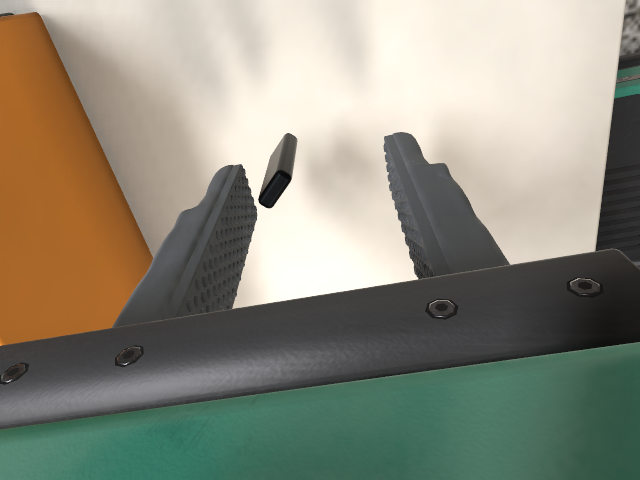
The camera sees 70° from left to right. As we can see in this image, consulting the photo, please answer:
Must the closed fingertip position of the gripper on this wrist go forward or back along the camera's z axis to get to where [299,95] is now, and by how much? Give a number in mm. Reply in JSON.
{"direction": "forward", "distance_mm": 35}

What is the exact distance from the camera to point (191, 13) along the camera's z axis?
0.201 metres

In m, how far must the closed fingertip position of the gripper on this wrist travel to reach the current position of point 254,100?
0.063

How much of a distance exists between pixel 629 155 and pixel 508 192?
725 millimetres

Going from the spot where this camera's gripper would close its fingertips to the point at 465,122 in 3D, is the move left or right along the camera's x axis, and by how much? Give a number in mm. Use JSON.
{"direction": "right", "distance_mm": 73}

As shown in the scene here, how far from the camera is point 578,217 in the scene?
25.2cm

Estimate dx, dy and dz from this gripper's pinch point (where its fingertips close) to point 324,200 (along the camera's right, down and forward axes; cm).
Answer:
(0.3, 0.4, 6.3)

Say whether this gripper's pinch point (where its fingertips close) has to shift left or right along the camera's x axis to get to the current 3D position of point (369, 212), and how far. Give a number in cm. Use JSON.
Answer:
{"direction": "right", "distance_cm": 2.8}

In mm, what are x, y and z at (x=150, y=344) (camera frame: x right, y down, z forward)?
(-28, 17, 75)

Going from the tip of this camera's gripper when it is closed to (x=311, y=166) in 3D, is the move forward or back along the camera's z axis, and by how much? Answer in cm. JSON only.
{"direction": "forward", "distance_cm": 5.3}

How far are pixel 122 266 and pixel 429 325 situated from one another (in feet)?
0.667

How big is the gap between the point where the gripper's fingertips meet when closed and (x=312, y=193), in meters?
0.061

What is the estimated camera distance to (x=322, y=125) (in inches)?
8.90

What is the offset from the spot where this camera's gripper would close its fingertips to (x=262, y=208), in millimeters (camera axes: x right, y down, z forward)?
(-31, 8, 66)

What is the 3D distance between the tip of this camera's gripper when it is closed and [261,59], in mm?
69

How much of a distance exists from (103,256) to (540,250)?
0.236 metres

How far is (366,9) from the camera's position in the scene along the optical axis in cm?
20.0

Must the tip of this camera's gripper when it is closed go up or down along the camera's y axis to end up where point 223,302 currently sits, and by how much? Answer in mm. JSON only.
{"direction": "down", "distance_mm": 44}

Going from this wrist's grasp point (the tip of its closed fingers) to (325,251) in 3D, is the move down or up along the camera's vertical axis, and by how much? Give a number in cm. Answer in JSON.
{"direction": "down", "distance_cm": 3.2}

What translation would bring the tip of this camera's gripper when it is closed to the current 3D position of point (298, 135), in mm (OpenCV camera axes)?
(-10, -27, 45)
